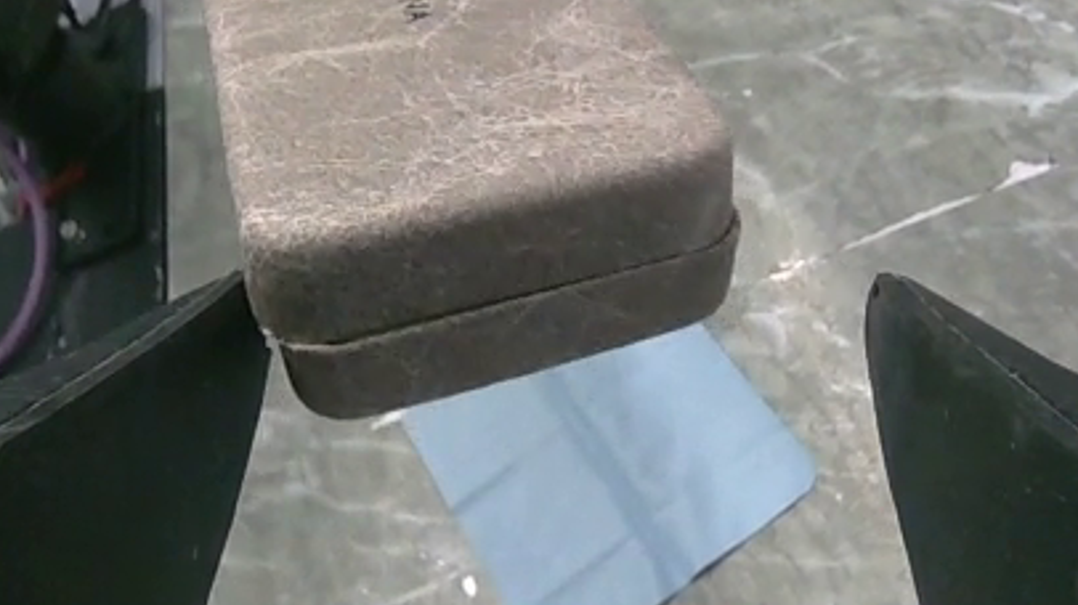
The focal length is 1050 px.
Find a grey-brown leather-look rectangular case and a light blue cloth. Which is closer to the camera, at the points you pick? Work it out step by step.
Grey-brown leather-look rectangular case: pixel (484, 176), depth ≈ 12.9 cm
Light blue cloth: pixel (601, 476), depth ≈ 43.4 cm
Comparison: 12.9 < 43.4
Closer: grey-brown leather-look rectangular case
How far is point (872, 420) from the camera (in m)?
0.42
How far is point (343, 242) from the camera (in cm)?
12.3
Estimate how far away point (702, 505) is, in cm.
41.6
